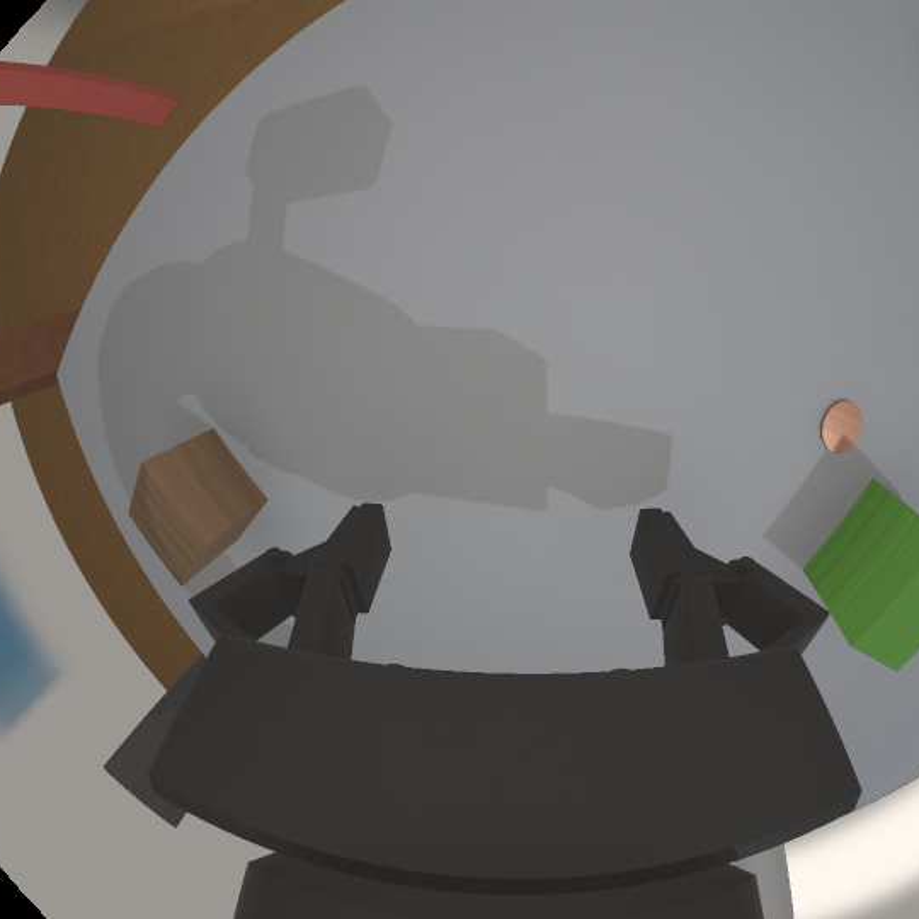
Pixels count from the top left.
the cube near <194, 502> forward separation from the gripper tips along the approach axis: 10 mm
forward fingertip travel left to the coin: 10 mm
closer to fingertips, the cube near <887, 577> vs the spot at <433, 508>: the spot at <433, 508>
the spot at <177, 305> distance (gripper tips): 182 mm
